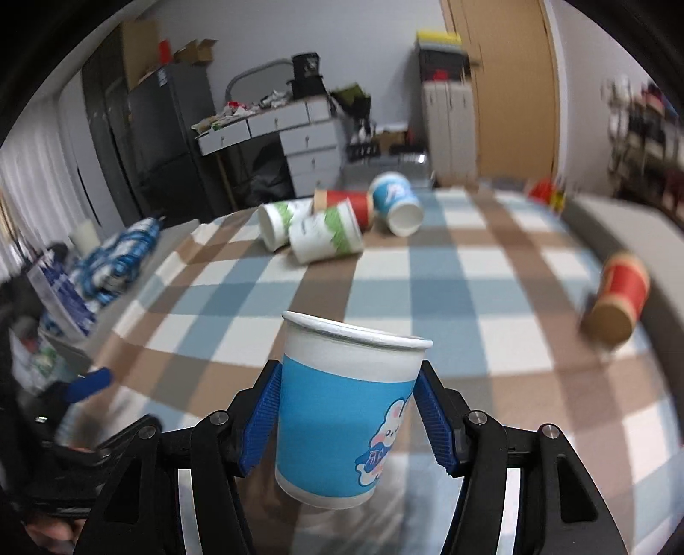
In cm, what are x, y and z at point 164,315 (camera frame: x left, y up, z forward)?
(26.5, -2.7, 31.0)

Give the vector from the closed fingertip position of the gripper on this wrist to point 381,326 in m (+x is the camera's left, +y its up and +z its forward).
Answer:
(-0.029, 0.009, 0.113)

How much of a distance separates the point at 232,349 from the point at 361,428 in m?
0.198

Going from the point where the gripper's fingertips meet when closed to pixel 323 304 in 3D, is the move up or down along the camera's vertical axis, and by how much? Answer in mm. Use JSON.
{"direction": "up", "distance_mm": 29}

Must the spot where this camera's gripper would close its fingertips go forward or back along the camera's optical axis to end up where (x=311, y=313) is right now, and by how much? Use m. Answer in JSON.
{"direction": "forward", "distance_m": 0.141}

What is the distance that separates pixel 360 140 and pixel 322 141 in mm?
259

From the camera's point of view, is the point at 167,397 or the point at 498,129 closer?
the point at 167,397

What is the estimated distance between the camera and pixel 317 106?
1.268 meters

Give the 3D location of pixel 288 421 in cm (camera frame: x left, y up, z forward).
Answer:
(2.5, -5.2, 9.9)

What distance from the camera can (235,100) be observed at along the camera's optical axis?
151.6cm

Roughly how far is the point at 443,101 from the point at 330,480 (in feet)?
5.327

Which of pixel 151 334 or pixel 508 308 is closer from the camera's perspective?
pixel 508 308

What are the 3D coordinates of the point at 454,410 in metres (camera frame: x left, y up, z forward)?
(-0.036, -0.039, 0.079)

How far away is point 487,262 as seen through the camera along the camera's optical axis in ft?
0.953

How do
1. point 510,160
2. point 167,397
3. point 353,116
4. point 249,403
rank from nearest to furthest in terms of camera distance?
point 249,403 < point 167,397 < point 353,116 < point 510,160

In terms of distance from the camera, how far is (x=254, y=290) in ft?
1.041

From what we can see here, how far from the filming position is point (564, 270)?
25.7cm

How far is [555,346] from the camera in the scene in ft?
0.604

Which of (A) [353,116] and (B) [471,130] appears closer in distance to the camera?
(B) [471,130]

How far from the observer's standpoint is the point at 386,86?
1439 mm

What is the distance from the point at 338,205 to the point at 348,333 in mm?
255

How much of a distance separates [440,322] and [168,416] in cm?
27.6

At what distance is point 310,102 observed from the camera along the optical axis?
1.244 meters

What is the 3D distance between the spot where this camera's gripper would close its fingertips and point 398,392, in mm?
38

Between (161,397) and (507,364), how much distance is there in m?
0.326

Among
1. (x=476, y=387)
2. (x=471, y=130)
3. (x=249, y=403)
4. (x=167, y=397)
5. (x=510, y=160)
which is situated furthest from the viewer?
(x=510, y=160)

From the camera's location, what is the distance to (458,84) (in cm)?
102.4
